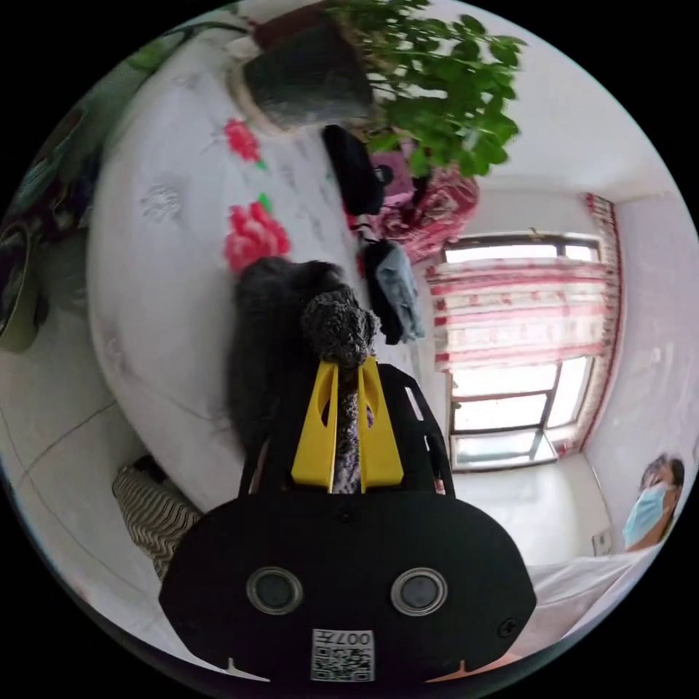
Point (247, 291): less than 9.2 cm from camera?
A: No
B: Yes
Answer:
A
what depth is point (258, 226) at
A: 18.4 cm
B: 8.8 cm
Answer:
A
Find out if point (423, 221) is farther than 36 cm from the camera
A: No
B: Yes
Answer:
B
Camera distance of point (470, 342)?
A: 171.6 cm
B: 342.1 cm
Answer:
A
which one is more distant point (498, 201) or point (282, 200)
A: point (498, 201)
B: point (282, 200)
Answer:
A
